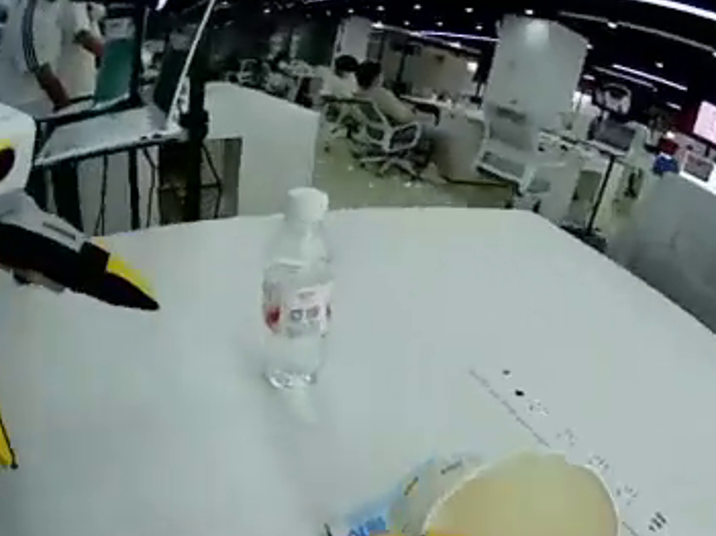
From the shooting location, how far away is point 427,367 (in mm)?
453

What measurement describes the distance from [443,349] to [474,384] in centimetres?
6.2

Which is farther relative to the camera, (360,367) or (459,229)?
(459,229)

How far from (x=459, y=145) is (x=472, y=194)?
1.598ft

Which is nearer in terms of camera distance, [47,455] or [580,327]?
[47,455]

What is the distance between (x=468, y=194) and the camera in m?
3.962

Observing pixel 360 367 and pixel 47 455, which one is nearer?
pixel 47 455

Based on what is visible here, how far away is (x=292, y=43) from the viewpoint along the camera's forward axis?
520.9 cm

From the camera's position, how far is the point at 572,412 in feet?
1.370

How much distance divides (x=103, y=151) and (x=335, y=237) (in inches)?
17.38

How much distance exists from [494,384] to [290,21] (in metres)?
5.903

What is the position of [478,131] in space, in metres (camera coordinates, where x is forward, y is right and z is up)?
(3.714, 1.056, 1.280)

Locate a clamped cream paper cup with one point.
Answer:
(525, 518)

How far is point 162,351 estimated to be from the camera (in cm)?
41.5

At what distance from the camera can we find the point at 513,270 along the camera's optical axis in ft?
2.425

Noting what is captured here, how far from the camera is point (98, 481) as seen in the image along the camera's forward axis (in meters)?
0.266

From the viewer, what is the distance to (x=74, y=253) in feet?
0.811

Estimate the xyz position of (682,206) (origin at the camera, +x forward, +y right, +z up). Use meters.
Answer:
(0.869, 0.808, 0.196)
